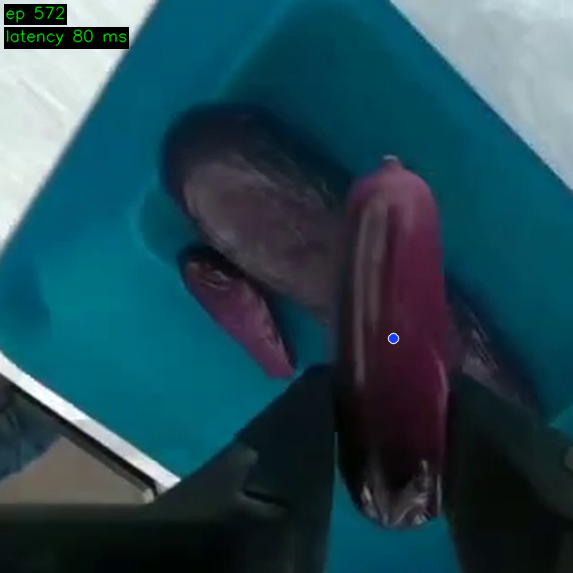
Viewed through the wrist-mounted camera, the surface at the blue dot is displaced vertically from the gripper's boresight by 1.7 cm up.
